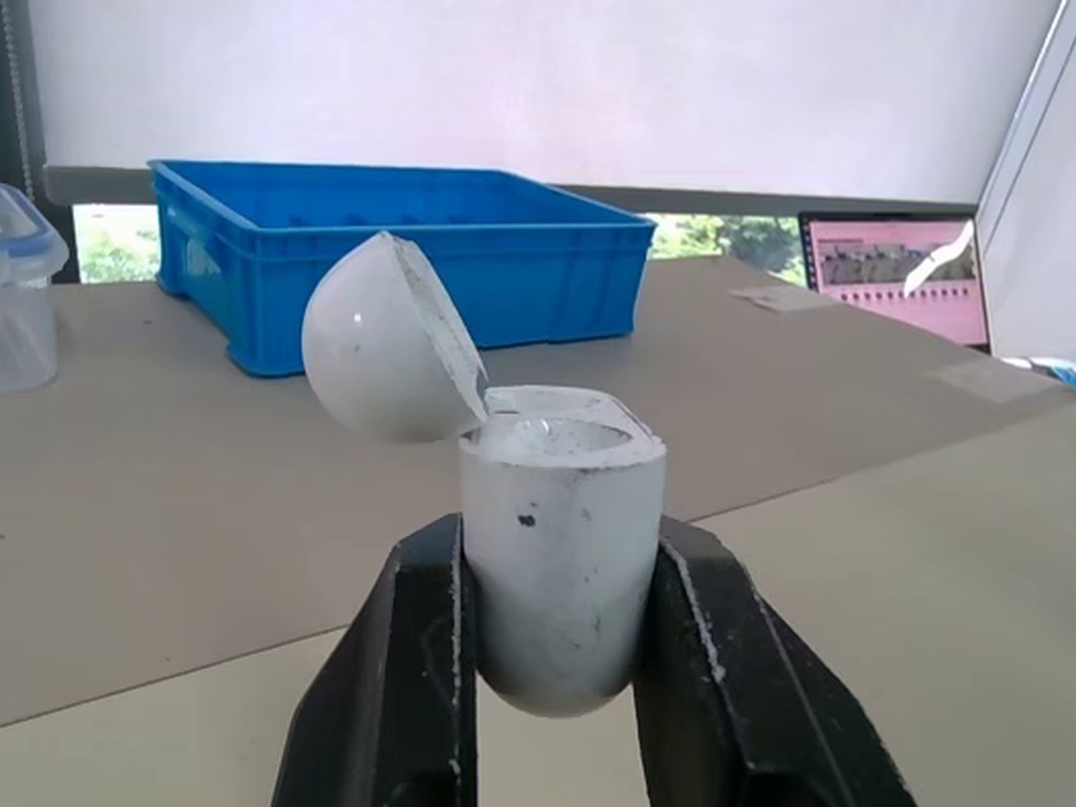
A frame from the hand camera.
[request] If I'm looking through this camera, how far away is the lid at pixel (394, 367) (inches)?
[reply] About 2.8 in.
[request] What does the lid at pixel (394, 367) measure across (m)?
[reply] 0.015 m or so.
